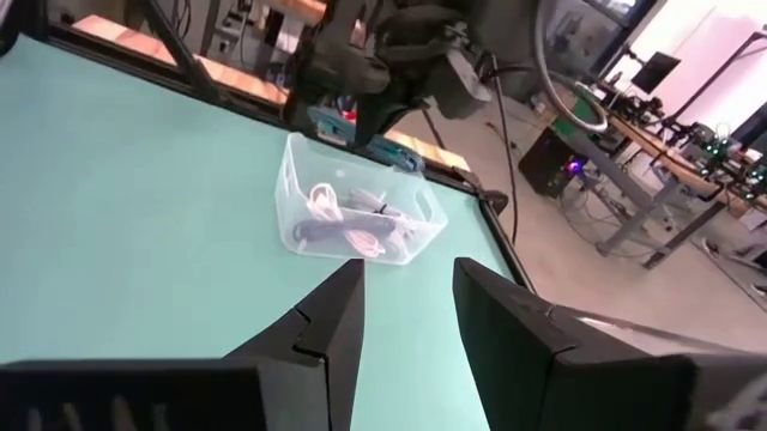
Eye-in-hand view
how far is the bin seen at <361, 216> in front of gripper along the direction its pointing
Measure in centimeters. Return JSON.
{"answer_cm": 29.7}
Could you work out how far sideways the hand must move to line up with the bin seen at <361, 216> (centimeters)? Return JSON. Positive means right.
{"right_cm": -3.1}
